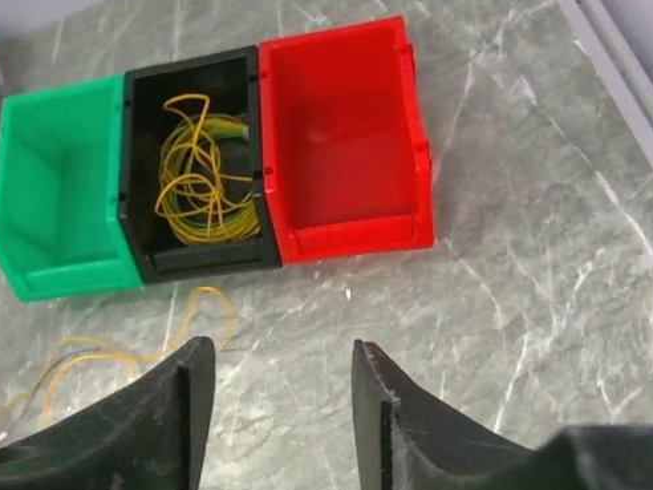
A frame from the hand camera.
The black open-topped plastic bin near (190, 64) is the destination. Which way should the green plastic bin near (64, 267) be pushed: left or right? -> right
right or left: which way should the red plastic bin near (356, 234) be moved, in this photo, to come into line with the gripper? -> left
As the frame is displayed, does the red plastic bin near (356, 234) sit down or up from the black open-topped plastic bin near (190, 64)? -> down
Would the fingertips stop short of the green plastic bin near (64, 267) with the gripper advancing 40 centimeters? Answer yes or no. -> no
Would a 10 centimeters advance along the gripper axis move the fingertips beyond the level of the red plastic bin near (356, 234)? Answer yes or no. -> no
